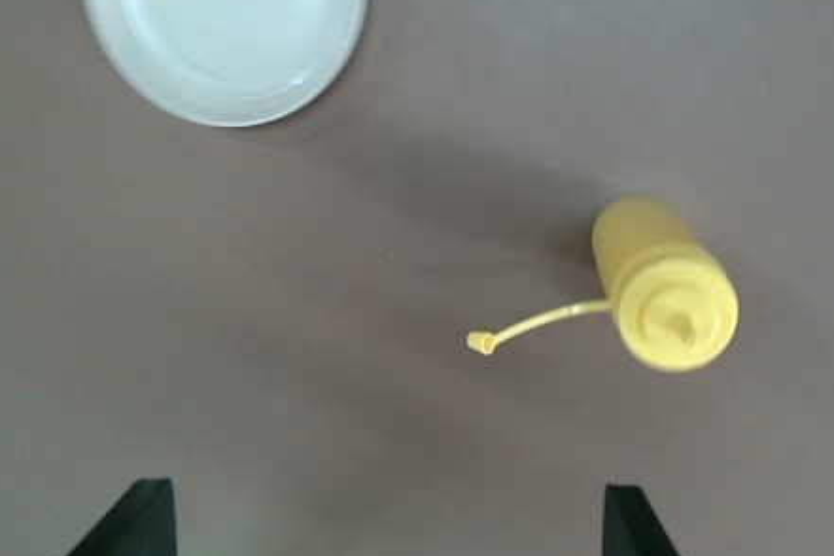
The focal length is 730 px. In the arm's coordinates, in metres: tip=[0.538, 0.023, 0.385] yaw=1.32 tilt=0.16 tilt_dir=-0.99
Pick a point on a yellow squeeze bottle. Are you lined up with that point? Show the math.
Yellow squeeze bottle: pixel (672, 299)
Spot straight below the gripper: (479, 194)
Error right in the image ~ 0.106 m
Error up in the image ~ -0.022 m
Image right, in the arm's axes = (cos(yaw), sin(yaw)) = (cos(1.32), sin(1.32)) = (0.248, 0.969)
Image up, in the arm's axes = (-sin(yaw), cos(yaw)) = (-0.969, 0.248)
Move = error right * image right + error up * image up = 0.106 * (0.248, 0.969) + (-0.022) * (-0.969, 0.248) = (0.048, 0.097) m
New position = tip + move = (0.538, 0.023) + (0.048, 0.097) = (0.586, 0.120) m
Distance to move = sqrt(0.048**2 + 0.097**2) = 0.108 m
Lined up (within 0.02 m)? 0.108 >= 0.02, so no
